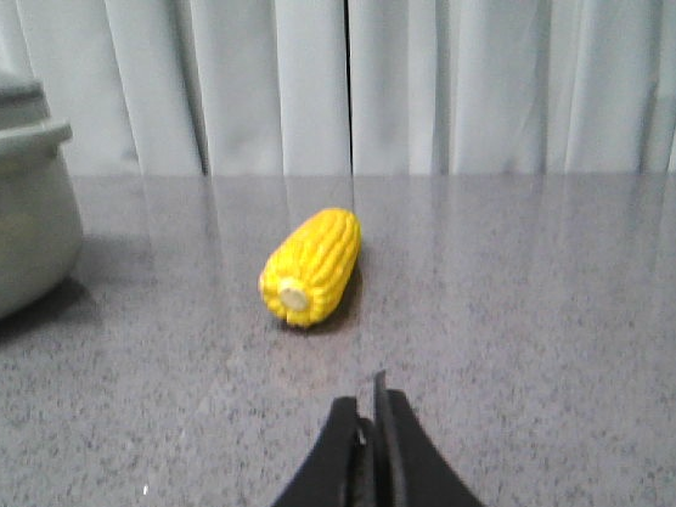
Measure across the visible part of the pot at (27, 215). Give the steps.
Physical size ≈ 14.4 cm
Edge pixels: (28, 80), (28, 302)
Apparent size = 302 − 80 = 222 px
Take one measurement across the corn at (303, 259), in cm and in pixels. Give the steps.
Physical size ≈ 4.9 cm
Edge pixels: (279, 247), (346, 281)
Apparent size = √((346 − 279)² + (281 − 247)²) = 75 px
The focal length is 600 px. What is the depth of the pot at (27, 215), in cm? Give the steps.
Depth = focal length × physical size ÷ apparent size = 600 × 14.4 ÷ 222 = 38.9 cm
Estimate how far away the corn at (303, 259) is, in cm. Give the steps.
Depth = focal length × physical size ÷ apparent size = 600 × 4.9 ÷ 75 = 39.2 cm
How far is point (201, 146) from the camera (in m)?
0.806
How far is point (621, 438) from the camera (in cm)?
26.9
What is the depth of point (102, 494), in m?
0.249
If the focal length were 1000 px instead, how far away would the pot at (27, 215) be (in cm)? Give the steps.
Depth = focal length × physical size ÷ apparent size = 1000 × 14.4 ÷ 222 = 64.9 cm
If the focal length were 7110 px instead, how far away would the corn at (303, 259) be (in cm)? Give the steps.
Depth = focal length × physical size ÷ apparent size = 7110 × 4.9 ÷ 75 = 464.5 cm
